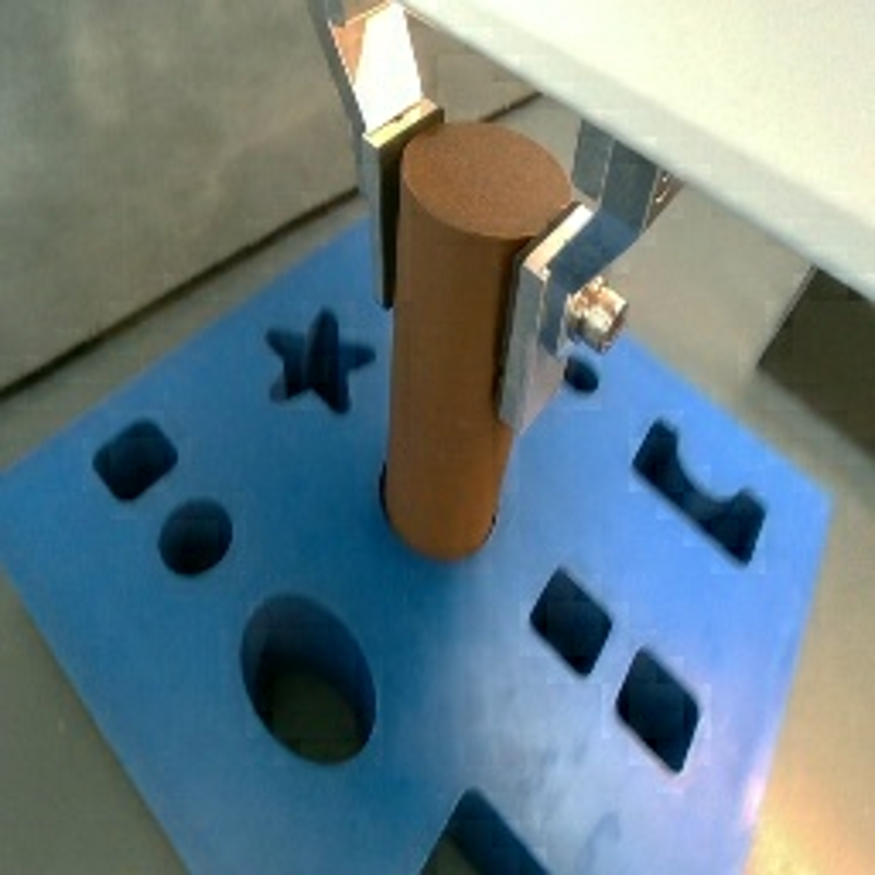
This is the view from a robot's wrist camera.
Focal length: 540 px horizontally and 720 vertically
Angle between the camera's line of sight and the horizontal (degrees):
49
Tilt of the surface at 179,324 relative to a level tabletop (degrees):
0
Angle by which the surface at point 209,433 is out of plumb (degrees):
90
